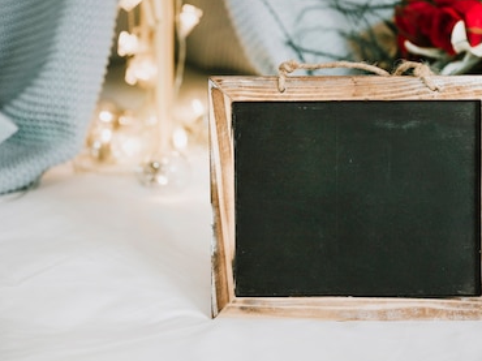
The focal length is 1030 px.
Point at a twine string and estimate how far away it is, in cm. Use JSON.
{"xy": [357, 65], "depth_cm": 79.9}
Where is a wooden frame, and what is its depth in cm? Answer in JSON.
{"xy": [362, 94], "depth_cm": 80.6}
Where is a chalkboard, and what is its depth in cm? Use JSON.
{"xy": [358, 196], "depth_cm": 81.2}
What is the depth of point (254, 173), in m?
0.814
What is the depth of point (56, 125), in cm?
109.7
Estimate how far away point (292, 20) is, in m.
1.198
